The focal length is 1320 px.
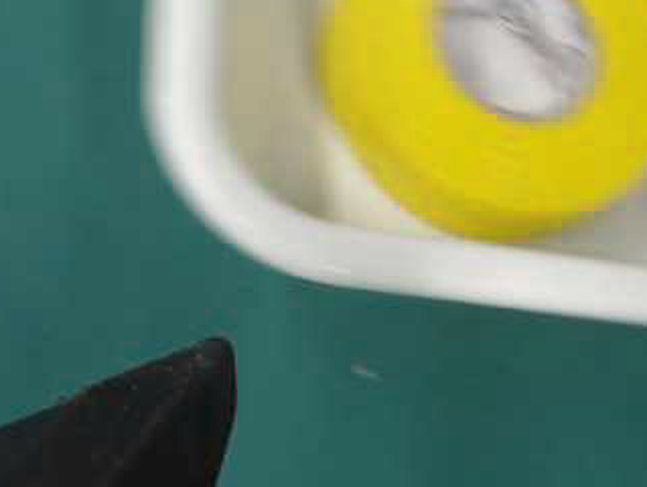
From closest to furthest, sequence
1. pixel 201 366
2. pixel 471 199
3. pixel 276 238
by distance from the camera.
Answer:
pixel 201 366, pixel 276 238, pixel 471 199

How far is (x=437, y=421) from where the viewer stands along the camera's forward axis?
26.6 centimetres

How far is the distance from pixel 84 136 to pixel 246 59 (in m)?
0.037

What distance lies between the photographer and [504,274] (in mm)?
233

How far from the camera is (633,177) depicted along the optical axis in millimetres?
274

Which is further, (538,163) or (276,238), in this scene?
(538,163)

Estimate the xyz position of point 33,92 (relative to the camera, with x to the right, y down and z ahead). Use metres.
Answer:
(-0.058, -0.030, 0.267)

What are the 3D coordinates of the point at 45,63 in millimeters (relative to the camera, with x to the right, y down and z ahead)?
(-56, -36, 270)

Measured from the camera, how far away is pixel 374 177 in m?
0.277

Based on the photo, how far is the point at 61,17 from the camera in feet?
0.901

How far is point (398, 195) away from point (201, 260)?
0.142 ft

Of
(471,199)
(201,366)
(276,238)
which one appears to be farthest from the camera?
(471,199)

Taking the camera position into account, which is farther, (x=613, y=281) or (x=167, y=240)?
(x=167, y=240)

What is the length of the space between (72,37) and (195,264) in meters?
0.054

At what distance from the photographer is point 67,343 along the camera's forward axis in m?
0.250

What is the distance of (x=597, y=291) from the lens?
0.237 metres

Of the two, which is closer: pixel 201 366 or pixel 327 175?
pixel 201 366

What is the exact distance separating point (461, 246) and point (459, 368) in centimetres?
4.8

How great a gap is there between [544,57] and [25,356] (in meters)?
0.132

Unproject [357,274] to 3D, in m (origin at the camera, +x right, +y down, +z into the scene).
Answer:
(0.006, 0.005, 0.226)

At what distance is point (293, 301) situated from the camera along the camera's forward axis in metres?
0.267

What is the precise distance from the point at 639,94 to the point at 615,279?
0.059m

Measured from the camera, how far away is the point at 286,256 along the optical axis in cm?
22.4
